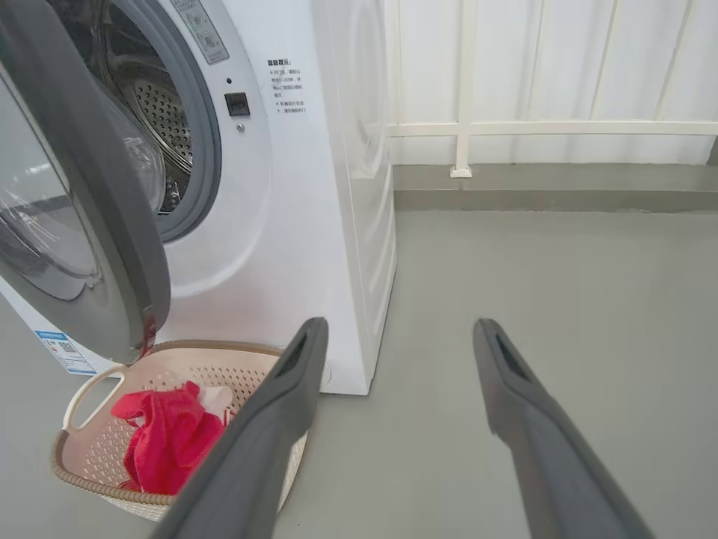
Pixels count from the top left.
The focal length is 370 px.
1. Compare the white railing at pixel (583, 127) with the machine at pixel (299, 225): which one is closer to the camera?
machine
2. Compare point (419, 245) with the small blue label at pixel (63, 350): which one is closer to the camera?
small blue label at pixel (63, 350)
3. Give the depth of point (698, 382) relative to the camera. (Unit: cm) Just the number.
55.9
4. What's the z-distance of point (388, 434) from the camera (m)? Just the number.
0.559
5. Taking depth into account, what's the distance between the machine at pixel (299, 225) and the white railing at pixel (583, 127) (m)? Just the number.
1.116
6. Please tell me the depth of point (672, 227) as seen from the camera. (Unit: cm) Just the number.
101.1
